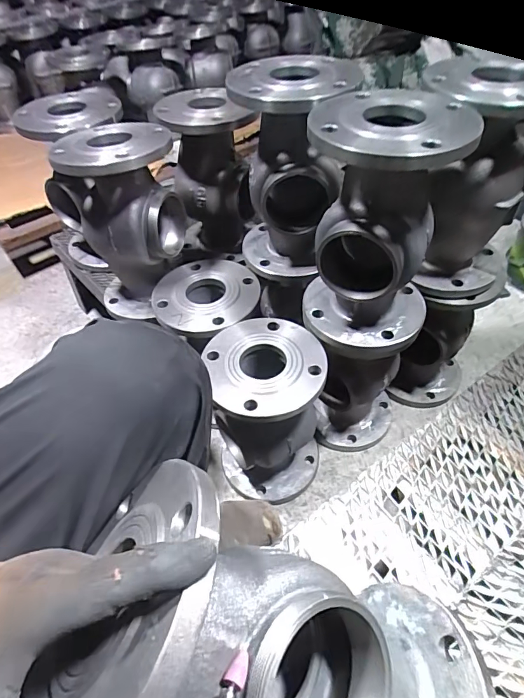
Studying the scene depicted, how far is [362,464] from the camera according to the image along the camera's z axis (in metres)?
0.806

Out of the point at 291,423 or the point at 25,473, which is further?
the point at 291,423

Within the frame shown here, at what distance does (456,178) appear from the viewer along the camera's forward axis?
0.584 meters

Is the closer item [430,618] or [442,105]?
[430,618]

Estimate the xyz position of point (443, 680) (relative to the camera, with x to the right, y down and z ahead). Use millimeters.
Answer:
(139, 255, 338)

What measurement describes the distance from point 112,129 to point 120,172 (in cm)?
13.6

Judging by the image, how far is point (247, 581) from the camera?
0.918 feet

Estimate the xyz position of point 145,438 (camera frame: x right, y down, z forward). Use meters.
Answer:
(-0.082, 0.063, 0.311)

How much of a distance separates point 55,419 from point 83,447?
2.7 centimetres

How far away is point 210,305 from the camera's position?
2.315ft

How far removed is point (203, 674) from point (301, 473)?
547 millimetres

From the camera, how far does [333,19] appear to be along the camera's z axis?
4.438 ft

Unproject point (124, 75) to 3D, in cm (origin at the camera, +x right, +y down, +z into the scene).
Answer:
(-44.4, -88.6, 142.7)

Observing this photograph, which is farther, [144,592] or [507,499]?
[507,499]

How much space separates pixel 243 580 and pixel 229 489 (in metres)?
0.510

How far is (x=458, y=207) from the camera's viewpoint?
612 millimetres

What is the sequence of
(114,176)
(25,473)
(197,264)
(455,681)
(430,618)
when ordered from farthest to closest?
1. (197,264)
2. (114,176)
3. (430,618)
4. (455,681)
5. (25,473)

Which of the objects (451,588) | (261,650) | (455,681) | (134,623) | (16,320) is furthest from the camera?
(16,320)

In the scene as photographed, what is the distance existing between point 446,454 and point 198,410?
40.7 cm

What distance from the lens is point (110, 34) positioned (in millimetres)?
1304

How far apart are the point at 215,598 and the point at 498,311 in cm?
102.6

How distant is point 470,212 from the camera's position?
613mm

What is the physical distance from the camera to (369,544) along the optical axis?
0.521m
